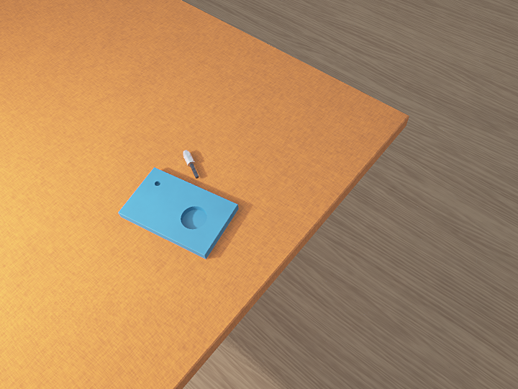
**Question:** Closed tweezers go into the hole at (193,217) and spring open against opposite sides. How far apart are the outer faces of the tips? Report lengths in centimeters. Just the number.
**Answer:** 4.0

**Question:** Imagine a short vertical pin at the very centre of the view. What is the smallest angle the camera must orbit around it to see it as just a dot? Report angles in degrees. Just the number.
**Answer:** 33

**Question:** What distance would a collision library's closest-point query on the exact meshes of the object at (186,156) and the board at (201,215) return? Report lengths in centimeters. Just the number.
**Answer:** 1.6

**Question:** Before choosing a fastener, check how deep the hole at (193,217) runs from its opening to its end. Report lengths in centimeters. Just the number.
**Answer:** 1.1

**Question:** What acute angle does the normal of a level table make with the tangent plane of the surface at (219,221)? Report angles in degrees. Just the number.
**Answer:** 90

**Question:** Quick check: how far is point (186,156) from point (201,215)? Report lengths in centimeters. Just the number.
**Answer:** 11.2

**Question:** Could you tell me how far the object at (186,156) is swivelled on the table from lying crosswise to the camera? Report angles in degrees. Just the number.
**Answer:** 66

